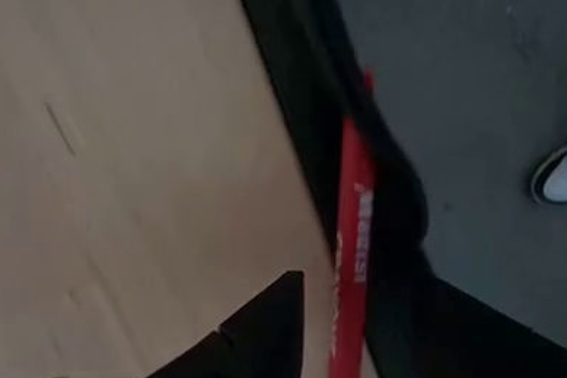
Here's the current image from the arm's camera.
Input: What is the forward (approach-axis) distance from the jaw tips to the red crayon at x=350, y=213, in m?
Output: That'd be 0.013 metres.
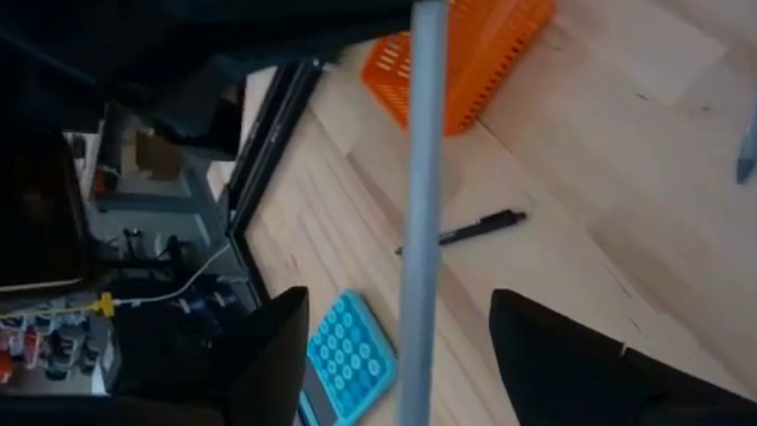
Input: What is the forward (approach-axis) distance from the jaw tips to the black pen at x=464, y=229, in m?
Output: That'd be 0.279 metres.
